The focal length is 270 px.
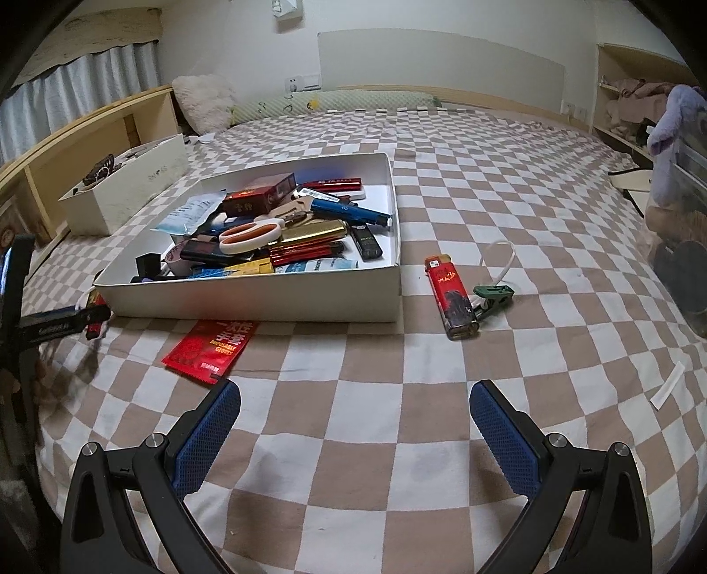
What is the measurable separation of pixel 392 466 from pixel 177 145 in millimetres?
768

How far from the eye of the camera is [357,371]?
6.45 inches

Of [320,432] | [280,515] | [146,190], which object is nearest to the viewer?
[280,515]

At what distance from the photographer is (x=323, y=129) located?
67.1 cm

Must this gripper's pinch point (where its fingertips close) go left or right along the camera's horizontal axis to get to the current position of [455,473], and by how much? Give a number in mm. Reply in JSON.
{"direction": "right", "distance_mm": 49}

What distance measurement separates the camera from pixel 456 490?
4.11 inches

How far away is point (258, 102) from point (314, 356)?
4.055 ft

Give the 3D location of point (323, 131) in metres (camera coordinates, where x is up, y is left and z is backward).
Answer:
(0.480, 0.093, -0.647)

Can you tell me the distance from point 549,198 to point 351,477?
45.1 centimetres

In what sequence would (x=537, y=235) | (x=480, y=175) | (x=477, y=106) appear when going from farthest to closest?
(x=477, y=106)
(x=480, y=175)
(x=537, y=235)

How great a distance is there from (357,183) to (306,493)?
1.108 ft

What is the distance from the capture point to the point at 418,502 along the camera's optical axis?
0.103m

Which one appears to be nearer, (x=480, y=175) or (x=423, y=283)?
(x=423, y=283)

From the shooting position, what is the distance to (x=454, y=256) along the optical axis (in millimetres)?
236

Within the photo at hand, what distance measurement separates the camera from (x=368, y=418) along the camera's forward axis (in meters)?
0.141

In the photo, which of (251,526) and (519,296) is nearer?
(251,526)

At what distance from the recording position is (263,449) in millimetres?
128

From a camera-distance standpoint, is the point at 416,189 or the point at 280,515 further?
the point at 416,189

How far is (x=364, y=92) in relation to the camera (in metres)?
0.883

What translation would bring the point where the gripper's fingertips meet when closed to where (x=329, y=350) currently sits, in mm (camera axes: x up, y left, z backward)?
(6, 19, -49)

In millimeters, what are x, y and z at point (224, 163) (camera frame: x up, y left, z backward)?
(352, 331, -558)

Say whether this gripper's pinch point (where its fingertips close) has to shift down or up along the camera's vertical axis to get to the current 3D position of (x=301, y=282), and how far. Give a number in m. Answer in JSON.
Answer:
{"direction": "up", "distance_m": 0.050}

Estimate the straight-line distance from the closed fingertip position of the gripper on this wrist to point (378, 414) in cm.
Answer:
3.0

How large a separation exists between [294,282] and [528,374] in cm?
16.2

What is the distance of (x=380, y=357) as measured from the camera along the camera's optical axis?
0.170 m

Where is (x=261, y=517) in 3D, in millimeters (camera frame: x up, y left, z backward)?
(-106, 47, -98)

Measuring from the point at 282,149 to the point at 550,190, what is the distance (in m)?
0.585
